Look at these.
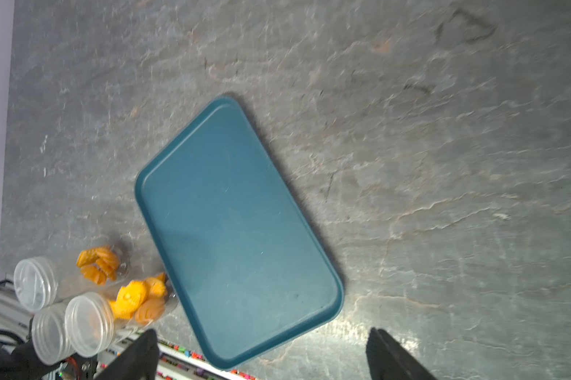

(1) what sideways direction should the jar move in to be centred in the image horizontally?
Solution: right
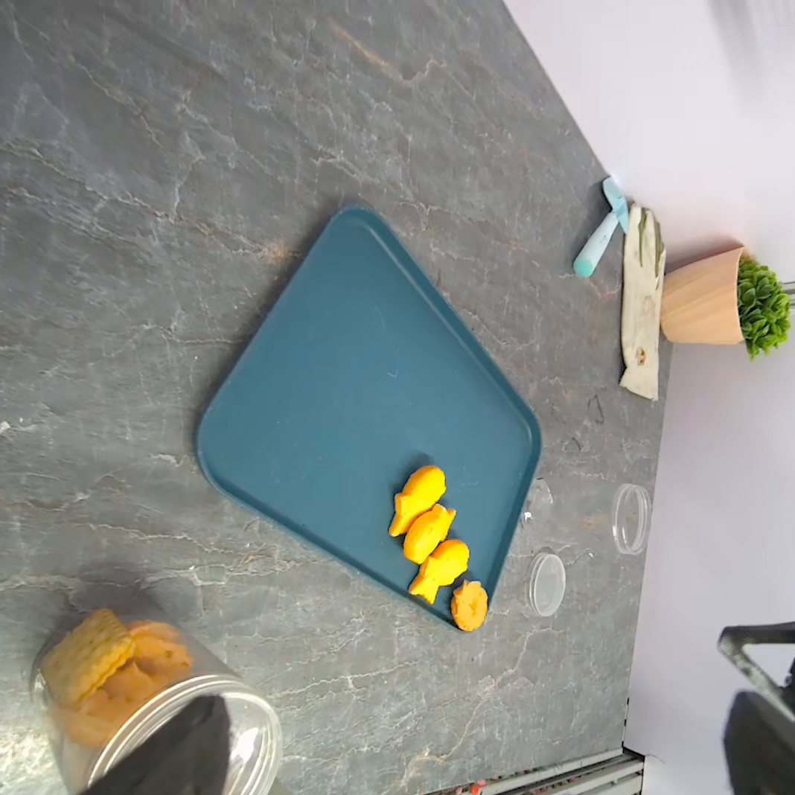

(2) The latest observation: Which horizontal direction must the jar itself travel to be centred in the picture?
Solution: right
